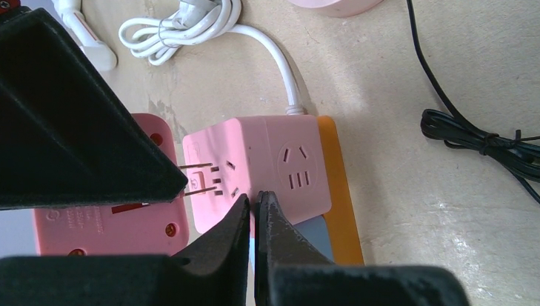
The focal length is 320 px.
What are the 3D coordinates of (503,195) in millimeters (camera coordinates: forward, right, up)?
(152, 114, -21)

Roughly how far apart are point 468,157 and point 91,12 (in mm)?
610

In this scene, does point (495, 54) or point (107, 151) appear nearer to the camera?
point (107, 151)

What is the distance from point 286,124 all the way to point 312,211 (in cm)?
5.0

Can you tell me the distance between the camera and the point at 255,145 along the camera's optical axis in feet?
0.504

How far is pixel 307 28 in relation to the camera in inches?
8.81

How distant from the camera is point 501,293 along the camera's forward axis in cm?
15.9

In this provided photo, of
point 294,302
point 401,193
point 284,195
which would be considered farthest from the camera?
point 401,193

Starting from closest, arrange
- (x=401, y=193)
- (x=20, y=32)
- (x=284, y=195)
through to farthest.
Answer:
(x=20, y=32)
(x=284, y=195)
(x=401, y=193)

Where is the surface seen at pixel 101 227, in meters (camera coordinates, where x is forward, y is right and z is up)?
(0.122, -0.064, -0.028)

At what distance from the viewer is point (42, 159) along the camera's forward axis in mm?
103

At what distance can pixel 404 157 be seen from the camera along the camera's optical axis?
186 millimetres

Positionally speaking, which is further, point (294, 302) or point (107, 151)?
point (107, 151)

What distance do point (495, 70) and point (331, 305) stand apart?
16.4cm

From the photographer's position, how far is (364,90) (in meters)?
0.198

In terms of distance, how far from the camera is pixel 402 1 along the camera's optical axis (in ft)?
0.570

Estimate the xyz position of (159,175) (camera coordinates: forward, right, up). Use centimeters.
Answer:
(13.0, -4.5, -0.9)

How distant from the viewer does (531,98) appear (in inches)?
5.48

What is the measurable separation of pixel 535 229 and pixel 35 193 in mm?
205

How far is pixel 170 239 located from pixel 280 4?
0.187 metres

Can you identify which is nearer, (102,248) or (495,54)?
(102,248)

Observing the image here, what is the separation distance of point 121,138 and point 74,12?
580mm

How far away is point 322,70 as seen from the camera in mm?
220
